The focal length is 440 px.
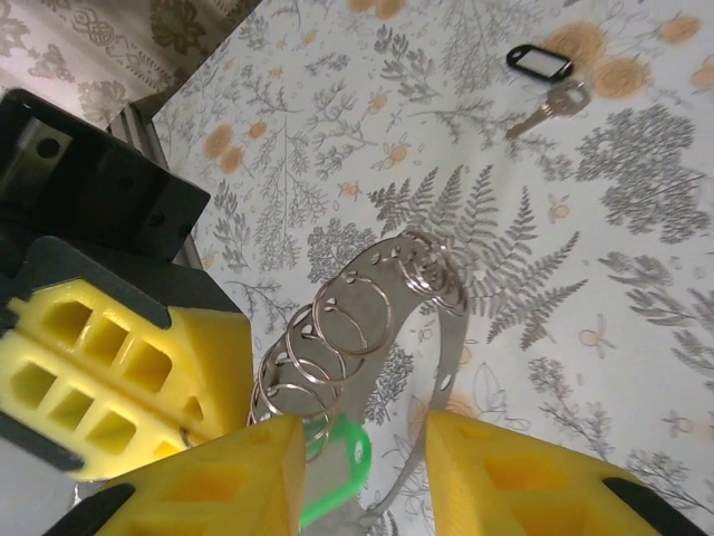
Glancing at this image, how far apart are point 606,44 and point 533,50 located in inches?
1.70

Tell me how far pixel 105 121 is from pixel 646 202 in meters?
0.642

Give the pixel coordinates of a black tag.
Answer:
(543, 61)

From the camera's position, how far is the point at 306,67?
41.7 centimetres

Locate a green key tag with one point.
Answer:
(364, 456)

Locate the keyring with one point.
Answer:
[459, 336]

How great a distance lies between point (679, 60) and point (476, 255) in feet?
0.512

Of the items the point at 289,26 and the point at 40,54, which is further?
the point at 40,54

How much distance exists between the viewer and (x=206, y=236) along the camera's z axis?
0.407 metres

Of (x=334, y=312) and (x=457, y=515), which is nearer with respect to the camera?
(x=457, y=515)

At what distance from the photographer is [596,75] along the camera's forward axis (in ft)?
0.871

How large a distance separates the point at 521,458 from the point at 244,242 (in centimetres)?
33.4

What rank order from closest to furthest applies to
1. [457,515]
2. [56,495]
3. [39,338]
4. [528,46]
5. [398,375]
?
1. [457,515]
2. [39,338]
3. [398,375]
4. [528,46]
5. [56,495]

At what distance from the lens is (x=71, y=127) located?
0.125 m

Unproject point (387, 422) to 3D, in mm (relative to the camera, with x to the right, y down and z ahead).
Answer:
(16, 92, 258)

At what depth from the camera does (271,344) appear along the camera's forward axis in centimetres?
32.3

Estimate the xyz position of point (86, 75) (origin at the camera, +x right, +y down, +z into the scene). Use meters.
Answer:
(-0.346, -0.242, 0.543)

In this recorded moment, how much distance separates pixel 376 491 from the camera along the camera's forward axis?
24.7 centimetres

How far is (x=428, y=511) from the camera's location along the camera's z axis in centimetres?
23.0

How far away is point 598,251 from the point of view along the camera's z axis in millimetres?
231
